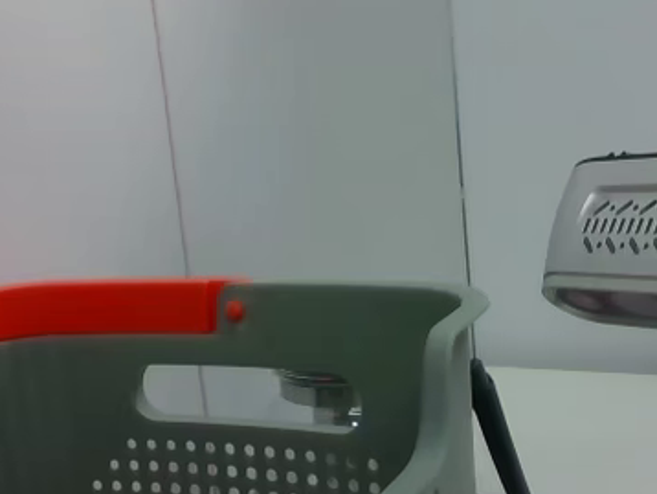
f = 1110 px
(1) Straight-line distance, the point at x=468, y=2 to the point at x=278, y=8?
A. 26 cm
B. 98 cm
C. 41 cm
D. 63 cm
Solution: A
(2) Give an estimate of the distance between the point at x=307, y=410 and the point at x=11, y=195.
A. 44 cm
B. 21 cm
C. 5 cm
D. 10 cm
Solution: B
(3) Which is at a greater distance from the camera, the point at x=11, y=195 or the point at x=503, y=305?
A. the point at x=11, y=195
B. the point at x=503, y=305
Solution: B
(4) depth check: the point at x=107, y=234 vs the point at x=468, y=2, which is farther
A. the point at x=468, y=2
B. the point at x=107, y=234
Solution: A
